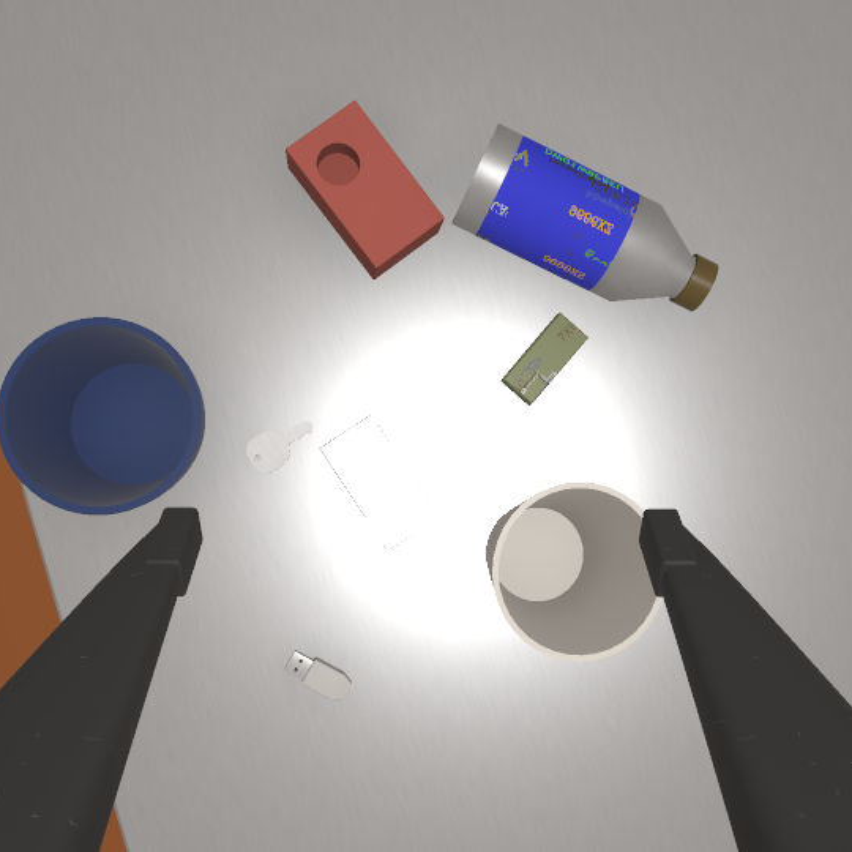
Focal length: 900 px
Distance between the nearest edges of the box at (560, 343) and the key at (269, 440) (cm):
11.2
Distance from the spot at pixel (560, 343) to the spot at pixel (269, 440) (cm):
17.7
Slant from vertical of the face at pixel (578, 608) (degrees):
8
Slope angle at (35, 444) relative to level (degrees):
83
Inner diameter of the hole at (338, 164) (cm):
2.4
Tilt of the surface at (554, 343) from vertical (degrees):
90
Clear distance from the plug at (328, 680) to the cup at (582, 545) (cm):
9.7
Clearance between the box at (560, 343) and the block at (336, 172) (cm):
8.4
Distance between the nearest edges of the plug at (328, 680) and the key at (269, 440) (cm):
10.1
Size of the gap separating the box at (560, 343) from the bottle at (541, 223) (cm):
1.8
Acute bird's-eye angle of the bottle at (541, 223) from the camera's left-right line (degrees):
25
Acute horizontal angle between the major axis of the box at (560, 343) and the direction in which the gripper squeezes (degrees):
50
